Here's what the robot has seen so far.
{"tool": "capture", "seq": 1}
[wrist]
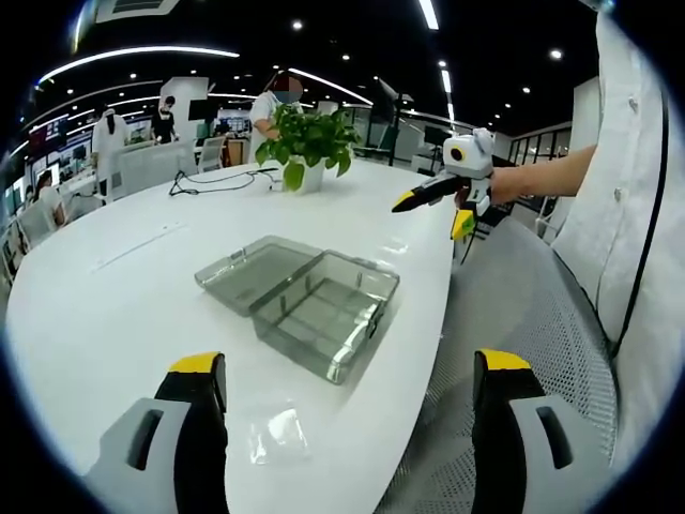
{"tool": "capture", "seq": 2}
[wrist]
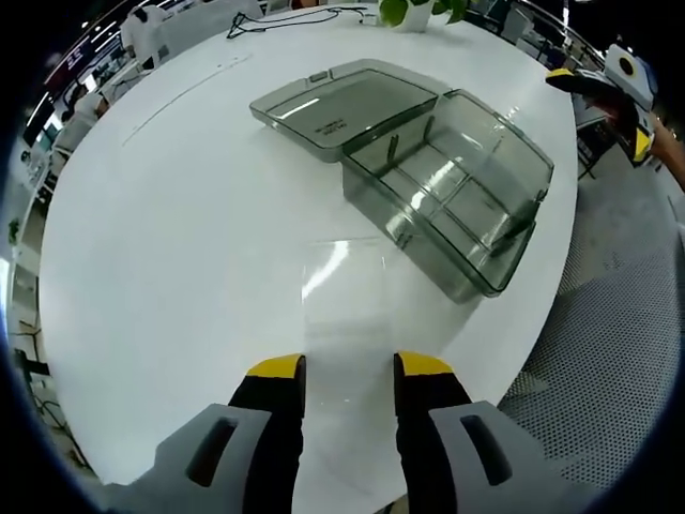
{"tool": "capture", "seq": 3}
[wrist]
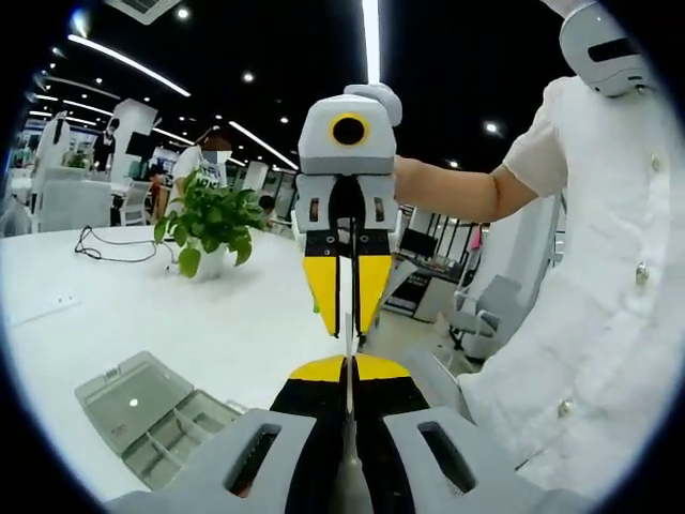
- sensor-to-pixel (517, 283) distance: 165 centimetres.
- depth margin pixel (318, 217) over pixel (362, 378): 8 centimetres.
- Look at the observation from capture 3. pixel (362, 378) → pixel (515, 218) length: 274 centimetres.
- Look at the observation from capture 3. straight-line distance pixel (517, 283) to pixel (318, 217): 221 centimetres.
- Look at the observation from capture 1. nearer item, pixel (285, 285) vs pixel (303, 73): Pixel (285, 285).
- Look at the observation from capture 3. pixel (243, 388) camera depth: 29 centimetres.
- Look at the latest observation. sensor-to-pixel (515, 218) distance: 201 centimetres.
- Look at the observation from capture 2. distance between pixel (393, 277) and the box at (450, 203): 8 centimetres.
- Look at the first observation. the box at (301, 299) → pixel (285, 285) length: 4 centimetres.
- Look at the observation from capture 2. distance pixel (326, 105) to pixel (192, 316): 20 centimetres.
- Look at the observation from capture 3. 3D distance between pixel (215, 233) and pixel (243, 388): 44 centimetres.
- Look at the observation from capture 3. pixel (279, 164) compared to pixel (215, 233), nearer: Pixel (215, 233).
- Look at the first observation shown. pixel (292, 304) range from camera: 28 centimetres.
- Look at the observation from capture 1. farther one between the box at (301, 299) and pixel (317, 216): Pixel (317, 216).
